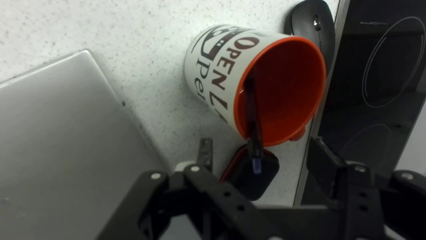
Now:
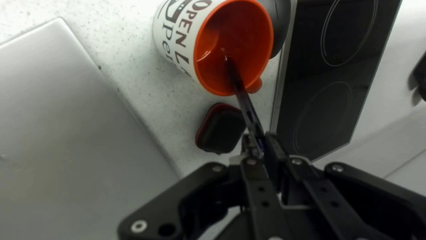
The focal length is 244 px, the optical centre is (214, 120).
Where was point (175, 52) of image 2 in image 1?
[210, 93]
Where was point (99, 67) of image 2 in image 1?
[123, 103]
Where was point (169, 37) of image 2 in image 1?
[203, 75]
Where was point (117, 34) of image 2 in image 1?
[146, 67]
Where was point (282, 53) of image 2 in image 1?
hidden
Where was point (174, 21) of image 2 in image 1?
[211, 58]
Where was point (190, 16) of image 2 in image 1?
[232, 55]
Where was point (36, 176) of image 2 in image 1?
[40, 221]
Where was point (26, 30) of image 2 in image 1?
[49, 60]
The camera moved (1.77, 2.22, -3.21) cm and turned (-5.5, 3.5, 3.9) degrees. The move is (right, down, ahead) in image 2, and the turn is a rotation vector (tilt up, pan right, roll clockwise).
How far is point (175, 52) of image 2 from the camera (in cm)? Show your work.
Same point in image 1: (210, 93)
Lens distortion: small
Without the rotation = (210, 93) rotated by (5.5, -3.5, -3.9) degrees = (192, 70)
Parallax in y = 70 − 52 = 18 px
Pixels from centre = 70 − 120 = -50 px
Depth = (focal length × move down − pixels from centre × move ahead) ÷ parallax = (244 × 2.22 − (-50) × (-3.21)) ÷ 18 = (541.68 − 160.5) ÷ 18 = 381.18 ÷ 18 = 21.2 cm
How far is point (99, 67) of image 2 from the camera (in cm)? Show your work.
Same point in image 1: (123, 103)
Lens distortion: small
Without the rotation = (123, 103) rotated by (5.5, -3.5, -3.9) degrees = (103, 86)
Parallax in y = 86 − 67 = 19 px
Pixels from centre = 86 − 120 = -34 px
Depth = (focal length × move down − pixels from centre × move ahead) ÷ parallax = (244 × 2.22 − (-34) × (-3.21)) ÷ 19 = (541.68 − 109.14) ÷ 19 = 432.54 ÷ 19 = 22.8 cm
